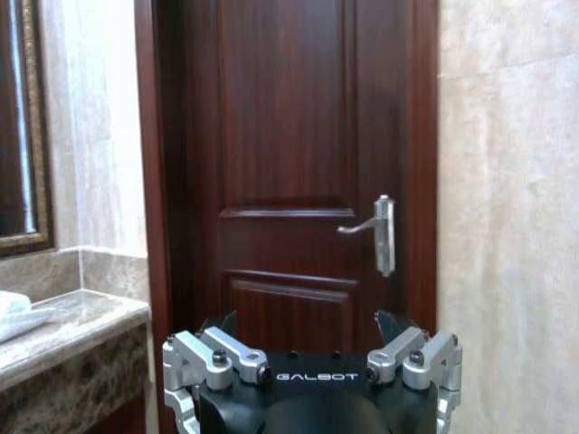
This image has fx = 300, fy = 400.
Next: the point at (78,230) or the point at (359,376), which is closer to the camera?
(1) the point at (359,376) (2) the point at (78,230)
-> 1
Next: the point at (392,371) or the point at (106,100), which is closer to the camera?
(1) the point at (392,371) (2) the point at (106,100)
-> 1
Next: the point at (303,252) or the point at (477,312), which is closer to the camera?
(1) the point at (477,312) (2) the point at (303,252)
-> 1
